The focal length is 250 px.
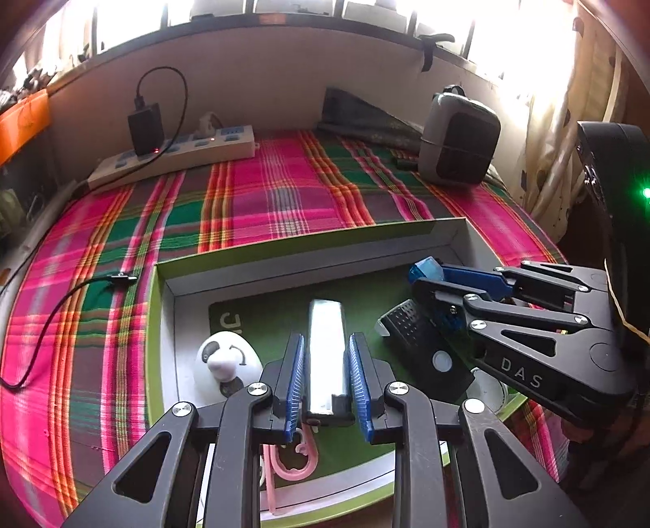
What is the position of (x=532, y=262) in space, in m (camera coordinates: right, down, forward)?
(0.145, -0.010, 0.130)

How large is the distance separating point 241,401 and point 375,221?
0.21 meters

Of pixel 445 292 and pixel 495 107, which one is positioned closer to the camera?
pixel 445 292

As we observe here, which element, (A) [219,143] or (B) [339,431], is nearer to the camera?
(B) [339,431]

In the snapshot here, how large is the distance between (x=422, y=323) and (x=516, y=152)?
0.69 metres

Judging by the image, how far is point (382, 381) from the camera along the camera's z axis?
81 millimetres

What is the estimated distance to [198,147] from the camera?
26.5 cm

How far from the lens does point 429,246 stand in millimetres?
203

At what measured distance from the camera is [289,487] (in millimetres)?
93

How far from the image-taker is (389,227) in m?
0.17

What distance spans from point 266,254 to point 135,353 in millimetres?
112

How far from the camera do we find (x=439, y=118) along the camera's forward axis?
240 millimetres

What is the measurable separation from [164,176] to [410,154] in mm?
378

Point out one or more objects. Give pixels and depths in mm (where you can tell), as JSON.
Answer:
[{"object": "shallow green-and-white box", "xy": [309, 243], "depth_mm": 160}, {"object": "power strip", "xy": [175, 156], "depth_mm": 256}, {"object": "silver metal bar", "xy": [326, 349], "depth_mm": 114}, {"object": "loose black cable", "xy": [49, 321]}, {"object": "pink plastic clip", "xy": [293, 459], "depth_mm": 94}]

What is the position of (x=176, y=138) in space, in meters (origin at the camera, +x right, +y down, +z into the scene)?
(-0.216, -0.202, 0.279)

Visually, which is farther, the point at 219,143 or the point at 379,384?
the point at 219,143

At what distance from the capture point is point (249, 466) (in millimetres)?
45

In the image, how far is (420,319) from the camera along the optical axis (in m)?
0.14
